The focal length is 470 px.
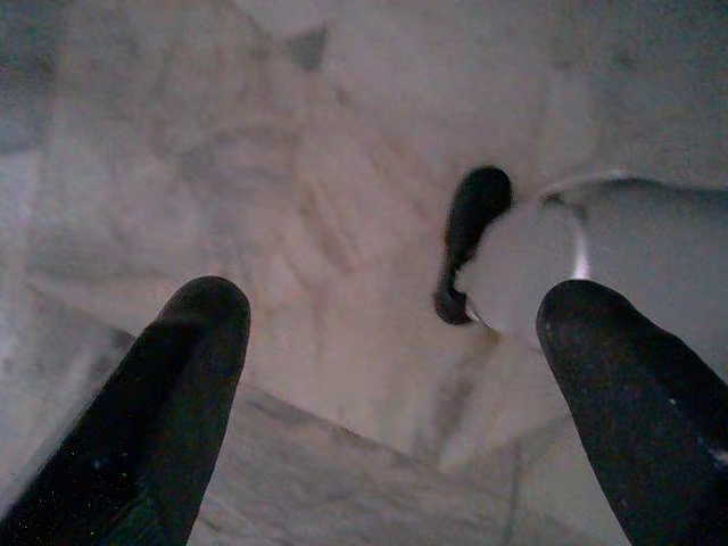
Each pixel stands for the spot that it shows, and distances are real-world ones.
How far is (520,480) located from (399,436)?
0.584 ft

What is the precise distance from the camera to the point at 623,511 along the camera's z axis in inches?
2.92

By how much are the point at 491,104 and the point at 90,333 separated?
1.979 ft

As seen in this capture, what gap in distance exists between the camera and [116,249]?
0.603m

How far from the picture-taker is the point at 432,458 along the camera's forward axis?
2.065ft

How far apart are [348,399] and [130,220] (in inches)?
14.67

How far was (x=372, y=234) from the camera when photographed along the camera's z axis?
588 mm

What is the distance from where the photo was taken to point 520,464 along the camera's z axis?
62.7 cm

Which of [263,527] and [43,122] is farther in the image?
[263,527]

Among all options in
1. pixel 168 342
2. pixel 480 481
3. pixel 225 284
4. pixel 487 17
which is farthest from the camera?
pixel 480 481

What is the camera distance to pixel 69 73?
22.52 inches

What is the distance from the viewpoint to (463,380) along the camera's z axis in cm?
61.3

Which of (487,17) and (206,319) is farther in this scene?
(487,17)

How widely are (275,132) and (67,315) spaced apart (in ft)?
1.230

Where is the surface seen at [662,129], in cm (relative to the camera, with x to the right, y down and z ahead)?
(36.0, -17.6, 55.5)

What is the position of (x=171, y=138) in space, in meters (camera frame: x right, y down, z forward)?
(-0.248, -0.171, 0.580)

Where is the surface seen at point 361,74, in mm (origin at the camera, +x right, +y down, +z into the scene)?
(-8, -242, 558)

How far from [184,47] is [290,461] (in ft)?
1.827

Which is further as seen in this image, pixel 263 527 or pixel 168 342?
pixel 263 527

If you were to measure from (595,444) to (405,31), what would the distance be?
1.854 feet

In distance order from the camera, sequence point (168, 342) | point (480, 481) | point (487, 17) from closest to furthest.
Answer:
1. point (168, 342)
2. point (487, 17)
3. point (480, 481)

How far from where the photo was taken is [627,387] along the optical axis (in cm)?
7.3

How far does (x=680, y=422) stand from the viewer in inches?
2.43
